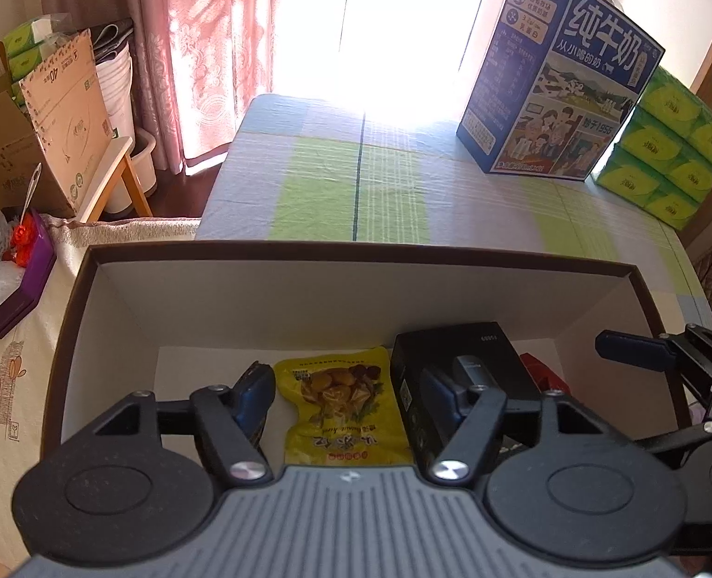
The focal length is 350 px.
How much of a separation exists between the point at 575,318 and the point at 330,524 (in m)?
0.272

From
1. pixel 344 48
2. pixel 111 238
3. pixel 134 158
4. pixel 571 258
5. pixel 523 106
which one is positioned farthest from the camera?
pixel 344 48

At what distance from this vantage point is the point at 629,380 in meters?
0.188

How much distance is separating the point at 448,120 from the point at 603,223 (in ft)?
0.917

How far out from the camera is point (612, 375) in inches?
8.10

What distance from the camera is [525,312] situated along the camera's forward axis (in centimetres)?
22.6

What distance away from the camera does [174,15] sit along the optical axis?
770 millimetres

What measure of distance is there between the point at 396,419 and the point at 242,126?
1.182 feet

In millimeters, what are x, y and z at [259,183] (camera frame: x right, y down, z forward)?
(-95, -104, 322)

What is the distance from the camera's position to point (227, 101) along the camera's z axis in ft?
3.802

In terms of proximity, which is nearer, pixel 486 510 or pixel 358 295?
pixel 486 510

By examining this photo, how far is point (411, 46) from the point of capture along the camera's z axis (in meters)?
1.184

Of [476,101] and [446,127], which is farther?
[446,127]

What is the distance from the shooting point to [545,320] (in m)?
0.243

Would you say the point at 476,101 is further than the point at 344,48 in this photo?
No

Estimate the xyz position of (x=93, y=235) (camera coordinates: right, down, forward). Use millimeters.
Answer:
(-558, -113, 570)

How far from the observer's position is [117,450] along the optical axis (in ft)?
0.182

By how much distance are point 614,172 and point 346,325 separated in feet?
1.762

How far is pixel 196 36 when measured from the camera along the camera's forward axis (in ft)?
2.897

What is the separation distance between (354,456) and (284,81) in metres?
1.325

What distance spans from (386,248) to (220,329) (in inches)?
4.52

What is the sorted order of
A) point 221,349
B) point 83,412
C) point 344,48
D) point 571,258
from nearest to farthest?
point 83,412 → point 571,258 → point 221,349 → point 344,48

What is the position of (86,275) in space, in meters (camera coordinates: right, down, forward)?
(-0.124, -0.006, 0.123)
